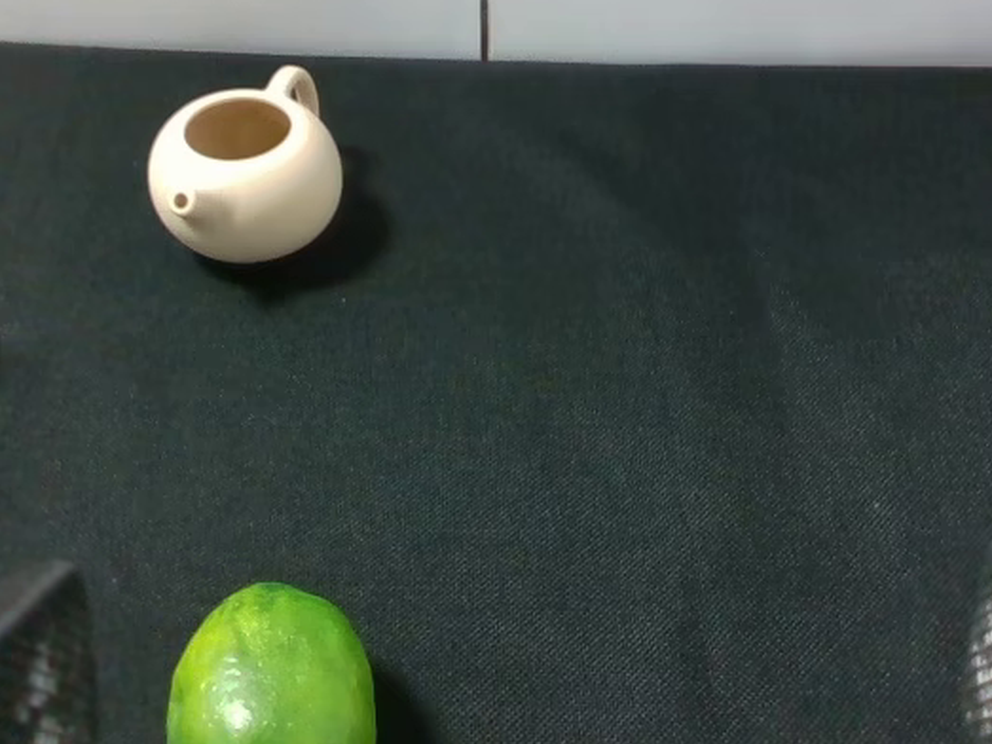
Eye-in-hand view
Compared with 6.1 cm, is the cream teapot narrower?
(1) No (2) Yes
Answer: (1) No
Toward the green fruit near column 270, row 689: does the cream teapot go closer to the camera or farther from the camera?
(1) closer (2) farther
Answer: (1) closer
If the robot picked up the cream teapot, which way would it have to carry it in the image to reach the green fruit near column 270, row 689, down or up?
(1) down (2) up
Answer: (1) down
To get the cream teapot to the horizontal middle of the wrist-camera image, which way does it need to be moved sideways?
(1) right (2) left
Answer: (1) right
